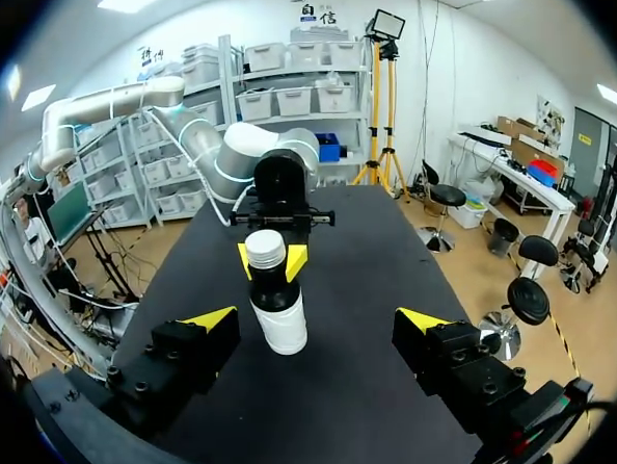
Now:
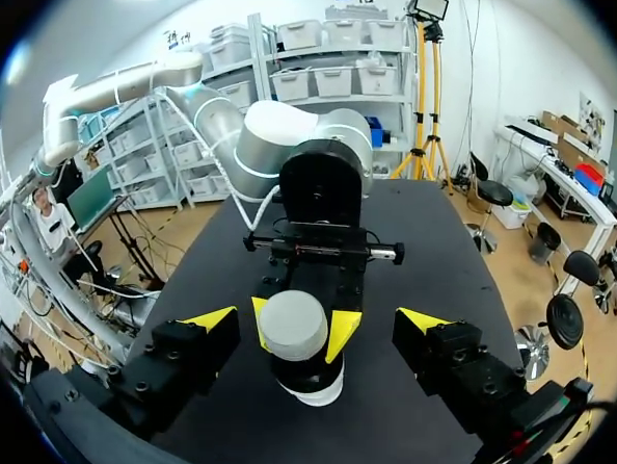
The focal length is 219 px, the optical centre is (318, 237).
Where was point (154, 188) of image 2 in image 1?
[123, 207]
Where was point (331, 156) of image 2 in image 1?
[287, 158]
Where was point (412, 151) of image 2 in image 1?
[368, 163]
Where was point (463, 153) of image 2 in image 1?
[418, 162]
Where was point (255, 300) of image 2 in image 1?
[240, 246]
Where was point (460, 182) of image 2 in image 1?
[417, 190]
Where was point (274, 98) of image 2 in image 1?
[239, 117]
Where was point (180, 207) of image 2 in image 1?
[149, 226]
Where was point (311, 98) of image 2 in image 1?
[273, 117]
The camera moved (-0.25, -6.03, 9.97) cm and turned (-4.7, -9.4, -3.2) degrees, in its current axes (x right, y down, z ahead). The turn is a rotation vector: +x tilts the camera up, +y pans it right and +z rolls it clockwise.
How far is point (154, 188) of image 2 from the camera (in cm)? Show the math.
In image 1: (123, 207)
Lens distortion: too large to triangulate
Estimated depth ≈ 211.5 cm
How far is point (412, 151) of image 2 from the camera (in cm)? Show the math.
In image 1: (368, 163)
Lens distortion: too large to triangulate
Estimated depth ≈ 150.0 cm
